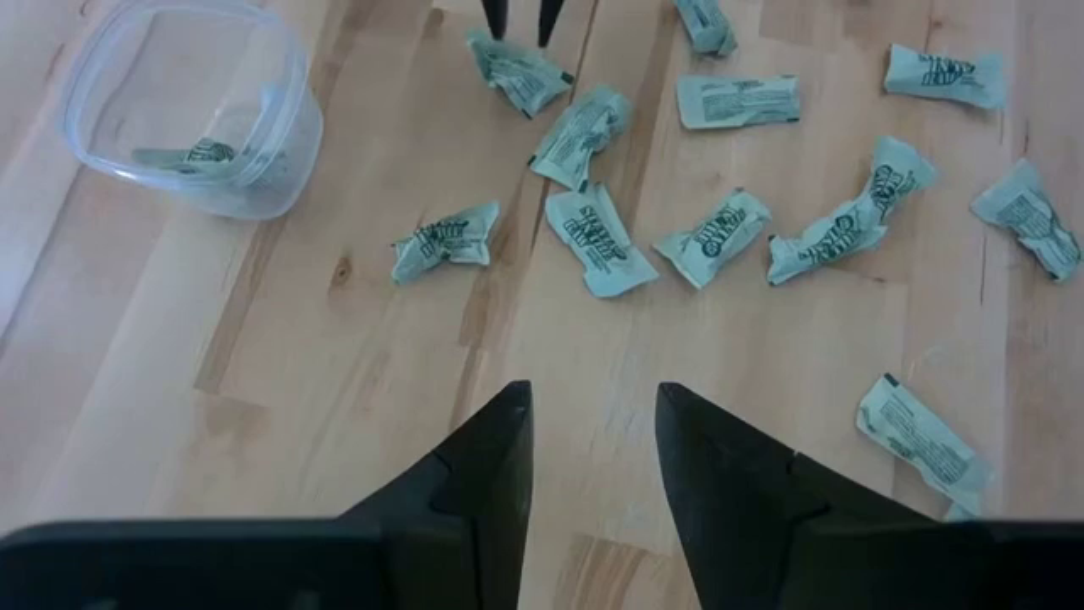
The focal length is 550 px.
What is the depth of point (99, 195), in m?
0.264
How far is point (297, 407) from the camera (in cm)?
23.8
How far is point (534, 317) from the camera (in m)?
0.249
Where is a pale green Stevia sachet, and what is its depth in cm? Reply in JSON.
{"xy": [698, 248], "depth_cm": 24.8}
